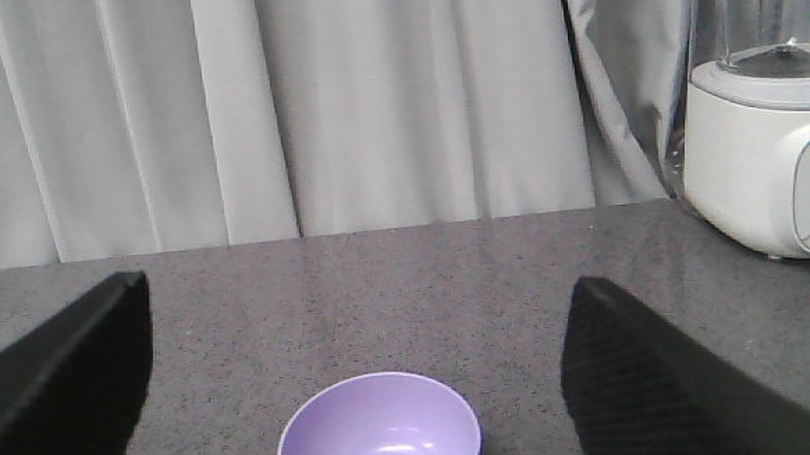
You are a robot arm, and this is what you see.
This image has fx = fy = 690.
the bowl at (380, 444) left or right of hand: right
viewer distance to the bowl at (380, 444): 0.51 m
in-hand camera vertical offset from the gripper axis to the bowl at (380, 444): down by 0.31 m
